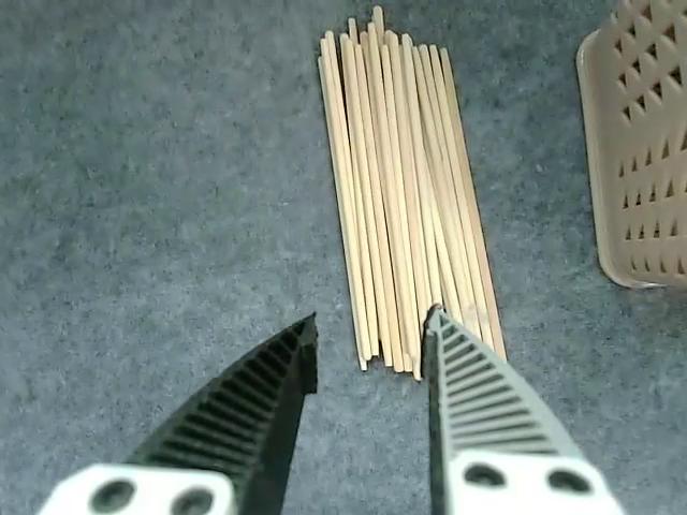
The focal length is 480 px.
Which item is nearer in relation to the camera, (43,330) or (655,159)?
(655,159)

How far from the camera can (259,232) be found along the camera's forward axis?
304 millimetres

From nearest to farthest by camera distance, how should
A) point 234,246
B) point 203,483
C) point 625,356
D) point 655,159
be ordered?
point 203,483
point 655,159
point 625,356
point 234,246

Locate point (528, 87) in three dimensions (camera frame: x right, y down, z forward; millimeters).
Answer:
(106, -97, 277)

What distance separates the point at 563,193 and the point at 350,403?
17.4 centimetres

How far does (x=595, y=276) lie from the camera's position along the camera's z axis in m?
0.270

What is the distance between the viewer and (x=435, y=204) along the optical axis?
0.280 metres

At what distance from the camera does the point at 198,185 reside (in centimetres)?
31.1

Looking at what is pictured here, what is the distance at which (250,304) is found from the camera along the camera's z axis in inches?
12.02

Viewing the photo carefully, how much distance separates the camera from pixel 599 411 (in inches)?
10.62

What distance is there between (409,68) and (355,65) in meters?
0.032

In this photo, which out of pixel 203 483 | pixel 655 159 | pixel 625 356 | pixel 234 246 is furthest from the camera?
pixel 234 246

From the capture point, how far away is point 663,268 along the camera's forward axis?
0.676ft

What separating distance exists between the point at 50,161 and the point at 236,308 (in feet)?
0.538

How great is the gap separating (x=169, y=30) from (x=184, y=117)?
58 mm

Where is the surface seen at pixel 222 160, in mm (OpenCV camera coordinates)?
(-76, -62, 308)

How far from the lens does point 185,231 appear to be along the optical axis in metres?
0.313

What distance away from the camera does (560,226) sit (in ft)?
0.898

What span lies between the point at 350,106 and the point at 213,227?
11.4cm

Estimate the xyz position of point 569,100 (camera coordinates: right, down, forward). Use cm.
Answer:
(12.7, -8.8, 27.4)

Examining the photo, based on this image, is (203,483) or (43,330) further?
(43,330)

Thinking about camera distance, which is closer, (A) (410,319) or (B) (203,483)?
(B) (203,483)

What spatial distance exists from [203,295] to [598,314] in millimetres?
235
